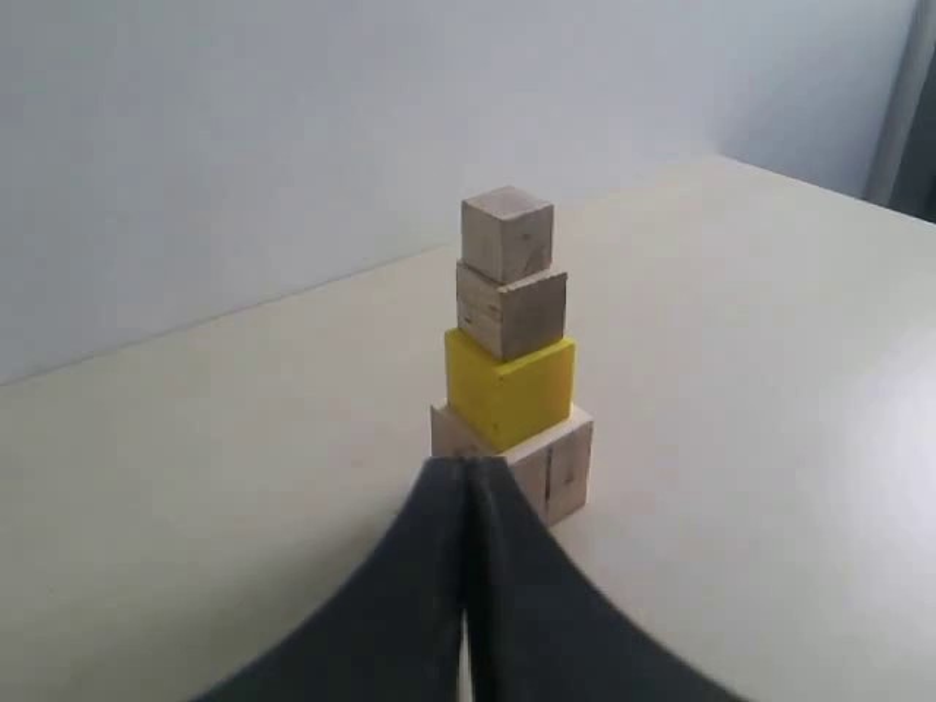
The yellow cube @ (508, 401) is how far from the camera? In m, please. Roughly 0.434 m from the viewpoint.
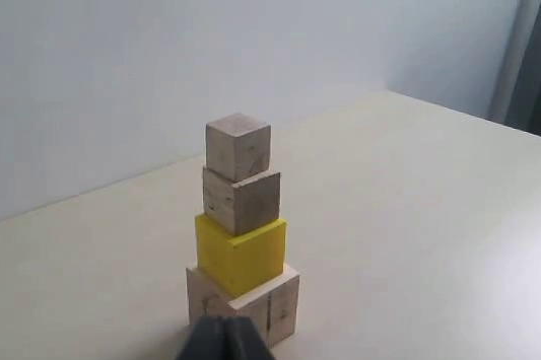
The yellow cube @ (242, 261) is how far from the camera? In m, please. Roughly 0.430 m from the viewpoint.
